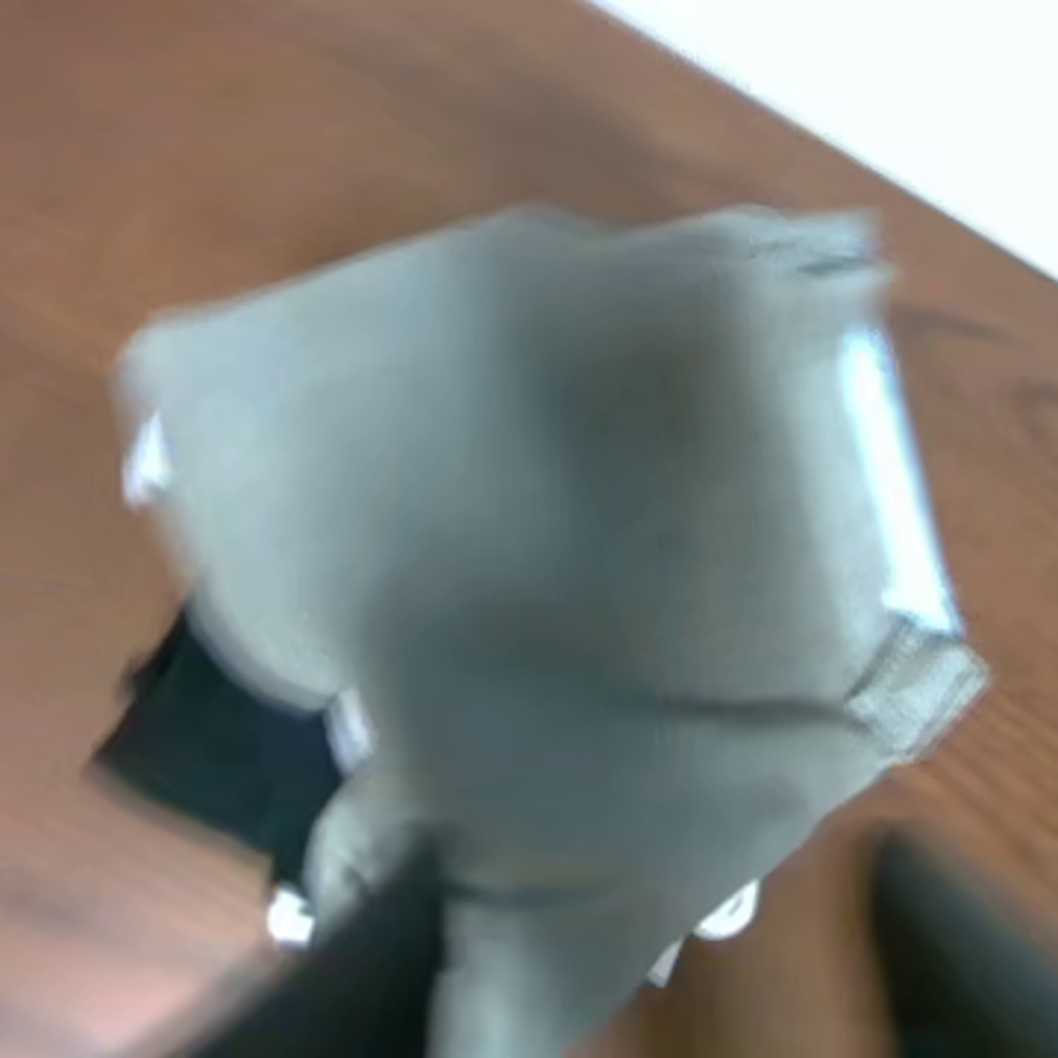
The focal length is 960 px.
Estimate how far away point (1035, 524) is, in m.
0.541
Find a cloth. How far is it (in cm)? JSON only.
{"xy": [527, 518], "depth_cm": 29.8}
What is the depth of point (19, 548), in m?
0.391
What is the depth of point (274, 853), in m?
0.356
